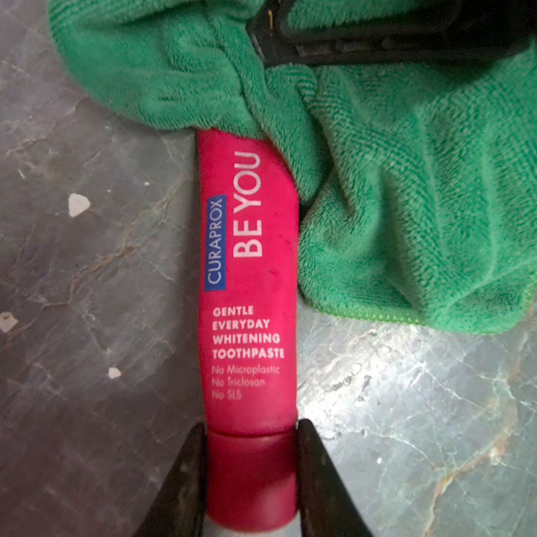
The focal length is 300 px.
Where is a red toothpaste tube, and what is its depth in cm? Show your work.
Location: (249, 200)
Edge pixels: (198, 330), (295, 330)
Size in the image = 295 - 198 = 97 px
Actual size ≈ 3.1 cm
Distance = focal length × actual size / size in the image = 300 × 3.1 / 97 = 9.6 cm
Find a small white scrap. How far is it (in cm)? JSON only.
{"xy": [79, 204], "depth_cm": 12.0}
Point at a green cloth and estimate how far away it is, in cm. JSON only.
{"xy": [475, 180], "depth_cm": 8.4}
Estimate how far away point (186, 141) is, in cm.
12.8
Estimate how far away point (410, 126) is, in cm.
8.5
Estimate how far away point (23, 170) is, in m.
0.120
